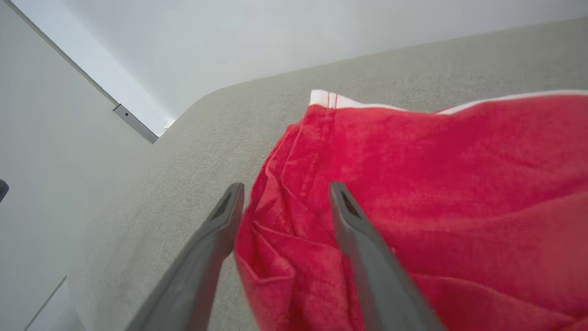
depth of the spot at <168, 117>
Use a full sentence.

The depth at the spot at <168, 117> is 102.4 centimeters.

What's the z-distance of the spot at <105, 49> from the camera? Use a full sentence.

The spot at <105, 49> sits 82.4 centimeters from the camera.

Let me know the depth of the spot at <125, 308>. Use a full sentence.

The spot at <125, 308> sits 22.7 centimeters from the camera.

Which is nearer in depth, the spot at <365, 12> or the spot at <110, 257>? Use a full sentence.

Of the spot at <365, 12> and the spot at <110, 257>, the camera is closer to the spot at <110, 257>.

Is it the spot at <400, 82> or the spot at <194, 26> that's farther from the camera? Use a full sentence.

Seen from the camera, of the spot at <400, 82> and the spot at <194, 26> the further one is the spot at <194, 26>.

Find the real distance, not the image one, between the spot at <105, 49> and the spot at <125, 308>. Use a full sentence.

From the spot at <105, 49> to the spot at <125, 308> it is 102.1 centimeters.

